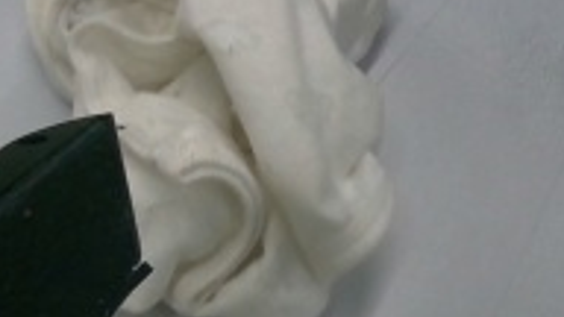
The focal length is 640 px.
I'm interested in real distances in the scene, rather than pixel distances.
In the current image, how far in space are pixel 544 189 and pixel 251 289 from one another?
0.148 meters

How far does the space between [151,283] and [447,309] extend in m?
0.106

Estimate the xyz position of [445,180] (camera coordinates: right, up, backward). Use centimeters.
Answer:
(6.9, -0.9, -26.5)

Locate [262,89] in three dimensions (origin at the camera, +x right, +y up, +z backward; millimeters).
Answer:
(-5, 20, -189)

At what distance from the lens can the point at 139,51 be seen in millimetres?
222

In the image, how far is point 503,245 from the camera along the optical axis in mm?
250

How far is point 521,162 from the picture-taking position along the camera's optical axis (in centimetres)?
27.8

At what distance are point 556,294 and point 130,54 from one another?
18.2cm

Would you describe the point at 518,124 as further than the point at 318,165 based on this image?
Yes

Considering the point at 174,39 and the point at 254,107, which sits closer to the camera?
the point at 254,107

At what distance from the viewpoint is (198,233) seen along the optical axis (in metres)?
0.202

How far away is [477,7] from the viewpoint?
0.336 m

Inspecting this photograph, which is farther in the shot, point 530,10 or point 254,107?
point 530,10

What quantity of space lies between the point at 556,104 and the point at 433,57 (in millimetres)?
67

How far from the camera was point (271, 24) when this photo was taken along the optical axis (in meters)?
0.198

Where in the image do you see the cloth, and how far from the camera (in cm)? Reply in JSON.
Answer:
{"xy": [221, 98], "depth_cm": 21.0}

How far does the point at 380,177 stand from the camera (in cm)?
20.8

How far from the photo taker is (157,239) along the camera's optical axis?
0.202 metres
